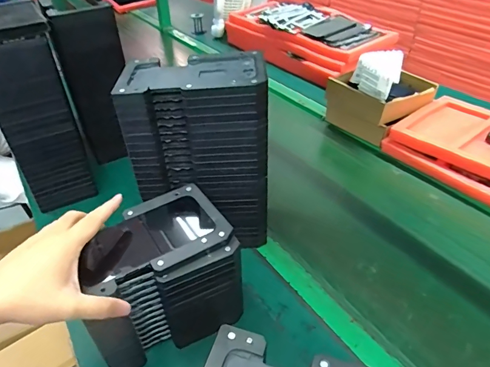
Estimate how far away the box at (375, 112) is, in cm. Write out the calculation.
Endpoints: (325, 96), (436, 93)
Physical size: about 25.0 cm
Apparent size = sqrt((436 - 325)^2 + (96 - 93)^2) = 111 px
Focal length: about 370 px
Distance = focal length * physical size / apparent size = 370 * 25.0 / 111 = 83.3 cm
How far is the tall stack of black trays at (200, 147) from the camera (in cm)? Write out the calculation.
Endpoints: (242, 51), (243, 247)
Physical size: about 29.5 cm
Apparent size = sqrt((243 - 242)^2 + (247 - 51)^2) = 196 px
Distance = focal length * physical size / apparent size = 370 * 29.5 / 196 = 55.7 cm
